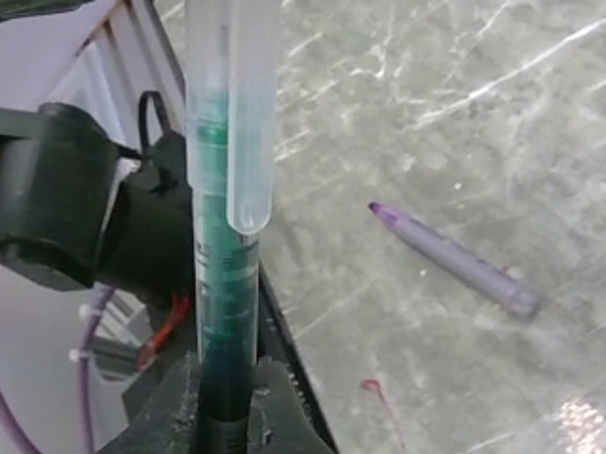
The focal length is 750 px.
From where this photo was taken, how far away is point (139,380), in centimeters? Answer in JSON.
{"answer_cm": 46.3}
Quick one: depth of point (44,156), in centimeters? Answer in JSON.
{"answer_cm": 36.9}
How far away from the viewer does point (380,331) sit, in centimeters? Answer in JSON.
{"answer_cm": 36.3}
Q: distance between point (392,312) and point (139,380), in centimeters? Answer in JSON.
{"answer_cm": 18.6}
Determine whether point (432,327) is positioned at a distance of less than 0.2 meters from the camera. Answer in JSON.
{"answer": false}
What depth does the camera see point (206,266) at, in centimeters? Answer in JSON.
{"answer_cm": 11.1}
